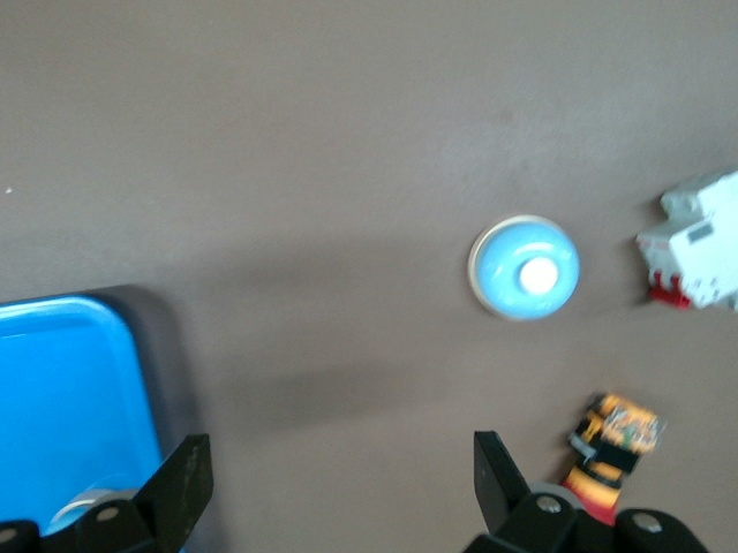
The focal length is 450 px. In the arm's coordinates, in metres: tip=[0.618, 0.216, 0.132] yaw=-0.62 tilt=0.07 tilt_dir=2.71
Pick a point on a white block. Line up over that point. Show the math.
White block: at (703, 240)
Where the gripper would land: (368, 341)
Offset right in the picture: about 0.190 m
Offset up in the picture: about 0.067 m
Picture right, in the arm's axes = (cos(yaw), sin(yaw)) = (cos(-0.62), sin(-0.62)) = (0.814, -0.581)
Picture up, in the arm's axes = (-sin(yaw), cos(yaw)) = (0.581, 0.814)
Move = offset right * picture right + offset up * picture up = 0.190 * (0.814, -0.581) + 0.067 * (0.581, 0.814) = (0.194, -0.056) m
Target = tip + move = (0.618, 0.216) + (0.194, -0.056) = (0.812, 0.160) m
Distance to move = sqrt(0.194^2 + (-0.056)^2) = 0.202 m
Lined up already (within 0.02 m)? 0.202 >= 0.02, so no
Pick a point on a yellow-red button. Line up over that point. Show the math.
Yellow-red button: at (611, 433)
Where the gripper would land: (368, 341)
Offset right in the picture: about 0.151 m
Offset up in the picture: about -0.052 m
Picture right, in the arm's axes = (cos(yaw), sin(yaw)) = (cos(-0.62), sin(-0.62)) = (0.814, -0.581)
Picture up, in the arm's axes = (-sin(yaw), cos(yaw)) = (0.581, 0.814)
Move = offset right * picture right + offset up * picture up = 0.151 * (0.814, -0.581) + (-0.052) * (0.581, 0.814) = (0.093, -0.130) m
Target = tip + move = (0.618, 0.216) + (0.093, -0.130) = (0.711, 0.086) m
Distance to move = sqrt(0.093^2 + (-0.130)^2) = 0.160 m
Lined up already (within 0.02 m)? 0.160 >= 0.02, so no
